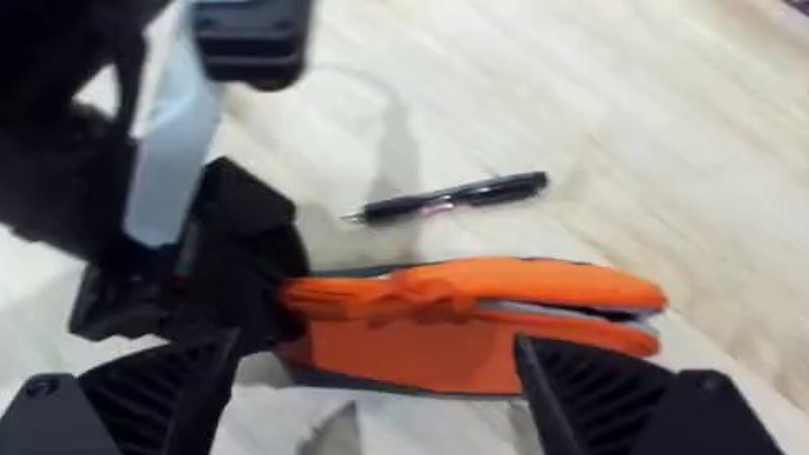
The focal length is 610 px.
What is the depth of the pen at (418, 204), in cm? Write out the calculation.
Physical span ~ 14.1 cm
Edge pixels: (343, 218), (546, 182)
Span in the image = sqrt((546 - 343)**2 + (218 - 182)**2) = 206 px
Depth = focal length * physical span / span in the image = 610 * 14.1 / 206 = 41.8 cm
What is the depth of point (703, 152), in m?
0.422
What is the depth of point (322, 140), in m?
0.441
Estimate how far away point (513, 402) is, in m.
0.389
